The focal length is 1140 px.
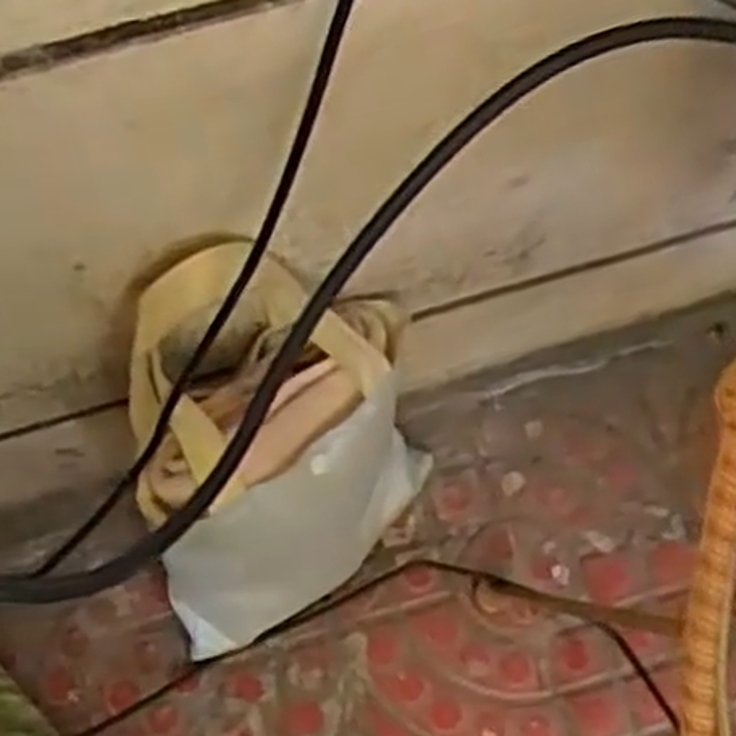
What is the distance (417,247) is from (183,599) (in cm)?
25.5

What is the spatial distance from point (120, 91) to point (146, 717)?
44.8 centimetres

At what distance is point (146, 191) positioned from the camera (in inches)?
18.26

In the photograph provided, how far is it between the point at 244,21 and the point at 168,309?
0.147m

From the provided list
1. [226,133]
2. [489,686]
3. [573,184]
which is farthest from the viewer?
[489,686]

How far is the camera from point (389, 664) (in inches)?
28.65

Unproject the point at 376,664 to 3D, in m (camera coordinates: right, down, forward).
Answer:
(0.006, 0.192, 0.727)

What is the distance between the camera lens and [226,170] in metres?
0.466

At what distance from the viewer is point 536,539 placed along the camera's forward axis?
75.7 centimetres

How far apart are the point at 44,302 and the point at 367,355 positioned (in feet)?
0.530

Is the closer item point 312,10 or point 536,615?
point 312,10

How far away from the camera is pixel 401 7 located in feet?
1.354

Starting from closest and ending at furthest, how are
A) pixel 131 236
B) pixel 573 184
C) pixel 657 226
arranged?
pixel 131 236 < pixel 573 184 < pixel 657 226

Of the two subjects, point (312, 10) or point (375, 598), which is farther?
point (375, 598)

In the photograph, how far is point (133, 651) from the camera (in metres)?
0.724

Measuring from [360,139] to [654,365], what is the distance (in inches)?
15.38

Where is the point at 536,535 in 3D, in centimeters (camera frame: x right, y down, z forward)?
(11.2, 11.2, 75.9)

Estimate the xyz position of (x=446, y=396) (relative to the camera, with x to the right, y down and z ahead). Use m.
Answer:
(0.053, 0.020, 0.783)

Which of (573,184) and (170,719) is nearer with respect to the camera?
(573,184)

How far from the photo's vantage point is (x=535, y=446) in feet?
2.556

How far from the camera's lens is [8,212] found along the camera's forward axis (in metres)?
0.442

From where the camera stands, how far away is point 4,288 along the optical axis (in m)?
0.498

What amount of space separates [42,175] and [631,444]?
0.479 metres
